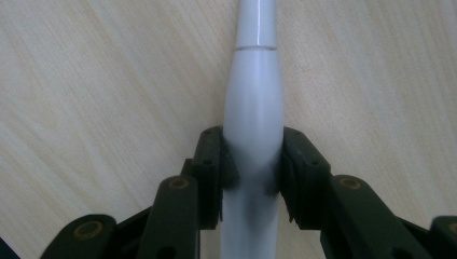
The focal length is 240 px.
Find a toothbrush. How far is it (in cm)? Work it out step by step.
Position in the image: (254, 106)
Opposite edges: (223, 128), (282, 130)
Span in the image = √((282 - 223)² + (130 - 128)²) = 59 px
Physical span ≈ 2.0 cm
Distance from the camera = focal length × physical span / span in the image = 240 × 2.0 / 59 = 8.1 cm
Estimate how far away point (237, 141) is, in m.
0.080
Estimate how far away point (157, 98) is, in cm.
10.8
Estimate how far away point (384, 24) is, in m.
0.101
